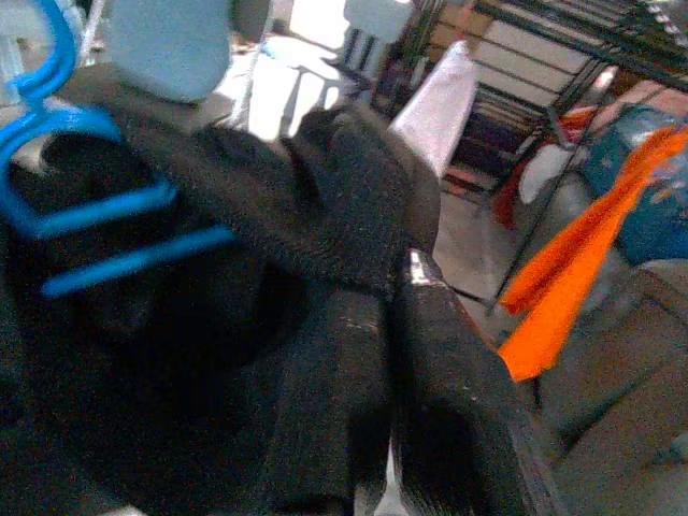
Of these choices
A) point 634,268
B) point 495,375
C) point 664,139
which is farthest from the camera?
point 634,268

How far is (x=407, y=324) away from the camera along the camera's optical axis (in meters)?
0.067

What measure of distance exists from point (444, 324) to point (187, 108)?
1.011 m

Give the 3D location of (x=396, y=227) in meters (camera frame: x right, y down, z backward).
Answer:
(0.009, -0.005, -0.081)

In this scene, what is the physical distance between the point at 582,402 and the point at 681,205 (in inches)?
17.90

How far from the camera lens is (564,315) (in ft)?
2.655

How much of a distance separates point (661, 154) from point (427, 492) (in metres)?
0.832

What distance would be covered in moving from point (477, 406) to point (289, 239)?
0.046 meters

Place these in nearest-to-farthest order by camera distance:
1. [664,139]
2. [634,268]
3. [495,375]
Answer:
[495,375]
[664,139]
[634,268]

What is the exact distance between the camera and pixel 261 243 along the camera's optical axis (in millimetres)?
85

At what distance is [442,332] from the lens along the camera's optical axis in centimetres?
6.4

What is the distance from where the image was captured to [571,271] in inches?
30.61

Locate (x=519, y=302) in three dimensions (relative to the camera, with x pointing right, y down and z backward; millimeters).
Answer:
(349, 100, -875)

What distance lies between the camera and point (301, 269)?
0.080m

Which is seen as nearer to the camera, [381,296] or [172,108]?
[381,296]

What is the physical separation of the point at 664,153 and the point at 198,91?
89.3cm

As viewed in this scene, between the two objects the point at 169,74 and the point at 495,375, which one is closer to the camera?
the point at 495,375

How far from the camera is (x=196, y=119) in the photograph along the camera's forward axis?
924mm

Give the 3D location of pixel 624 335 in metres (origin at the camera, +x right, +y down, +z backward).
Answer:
(0.561, 0.167, -0.872)

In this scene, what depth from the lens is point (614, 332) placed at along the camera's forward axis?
895 millimetres

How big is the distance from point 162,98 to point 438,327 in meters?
1.030

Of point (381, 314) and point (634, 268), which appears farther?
point (634, 268)

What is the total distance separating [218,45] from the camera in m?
0.912
